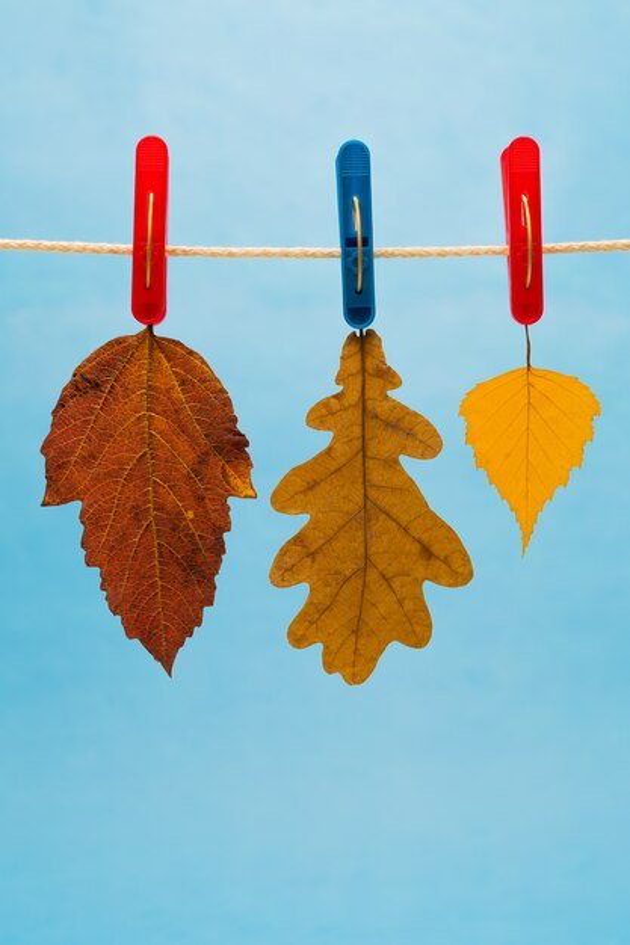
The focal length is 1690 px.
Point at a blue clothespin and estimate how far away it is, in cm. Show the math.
Location: (355, 233)
Edge pixels: (352, 141), (360, 326)
Size in the image = sqrt((360 - 352)^2 + (326 - 141)^2) = 185 px
Actual size ≈ 6.8 cm
Depth = focal length * actual size / size in the image = 1690 * 6.8 / 185 = 62.1 cm
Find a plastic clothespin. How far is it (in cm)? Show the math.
Location: (523, 228)
Edge pixels: (520, 138), (526, 323)
Size in the image = sqrt((526 - 520)^2 + (323 - 138)^2) = 185 px
Actual size ≈ 7.0 cm
Depth = focal length * actual size / size in the image = 1690 * 7.0 / 185 = 63.9 cm
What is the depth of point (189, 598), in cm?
61.2
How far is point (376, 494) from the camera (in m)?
0.625
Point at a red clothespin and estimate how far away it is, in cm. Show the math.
Location: (150, 231)
Edge pixels: (148, 323), (151, 136)
Size in the image = sqrt((151 - 148)^2 + (323 - 136)^2) = 187 px
Actual size ≈ 6.9 cm
Depth = focal length * actual size / size in the image = 1690 * 6.9 / 187 = 62.4 cm
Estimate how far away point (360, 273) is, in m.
0.613
